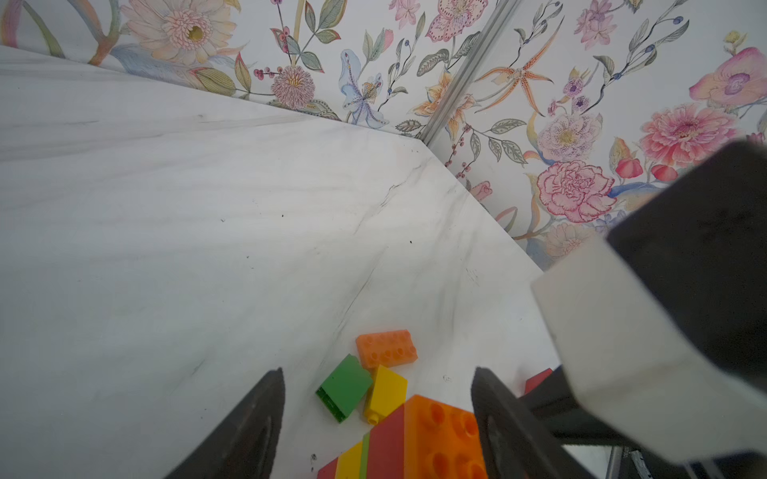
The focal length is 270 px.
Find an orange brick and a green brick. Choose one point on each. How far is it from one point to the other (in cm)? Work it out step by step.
Orange brick: at (382, 348), depth ≈ 27.1 cm
Green brick: at (342, 391), depth ≈ 22.0 cm
Gap in the image plane ≈ 3.5 cm
Depth gap = 27.1 − 22.0 = 5.1 cm
Straight-line distance = √(gap in the image plane² + depth gap²) = √(3.5² + 5.1²) = 6.2 cm
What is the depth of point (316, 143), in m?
0.507
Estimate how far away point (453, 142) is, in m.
0.847
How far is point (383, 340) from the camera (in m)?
0.275
